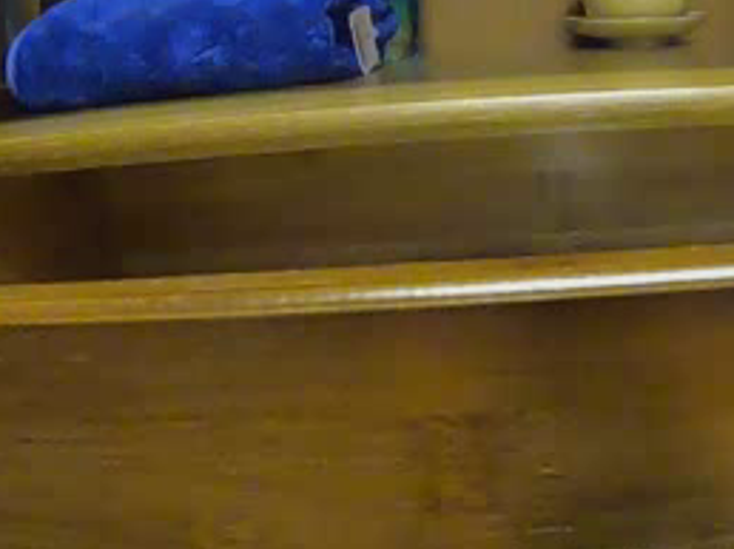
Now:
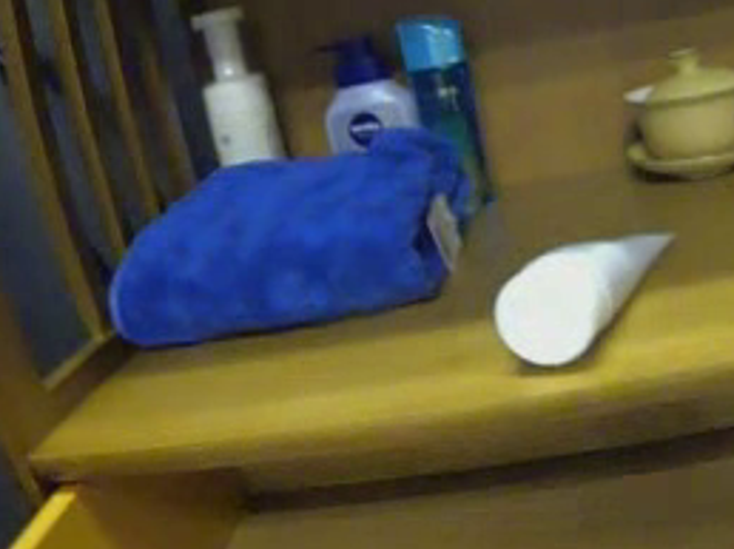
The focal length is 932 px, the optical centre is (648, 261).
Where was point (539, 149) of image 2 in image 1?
[475, 20]
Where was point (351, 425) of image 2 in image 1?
[214, 134]
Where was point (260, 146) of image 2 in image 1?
out of view
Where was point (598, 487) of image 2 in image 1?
hidden
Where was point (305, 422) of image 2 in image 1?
[168, 132]
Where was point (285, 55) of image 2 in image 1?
out of view
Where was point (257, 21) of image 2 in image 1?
out of view
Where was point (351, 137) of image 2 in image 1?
out of view
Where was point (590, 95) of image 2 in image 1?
out of view
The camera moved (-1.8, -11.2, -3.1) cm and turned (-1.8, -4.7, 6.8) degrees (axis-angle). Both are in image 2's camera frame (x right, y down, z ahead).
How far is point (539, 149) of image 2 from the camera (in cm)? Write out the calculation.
Same point in image 1: (475, 20)
Lens distortion: too large to triangulate
Depth by eye ≈ 68.1 cm
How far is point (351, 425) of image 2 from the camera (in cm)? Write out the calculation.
Same point in image 1: (214, 134)
Lens distortion: too large to triangulate
Depth by eye ≈ 33.1 cm
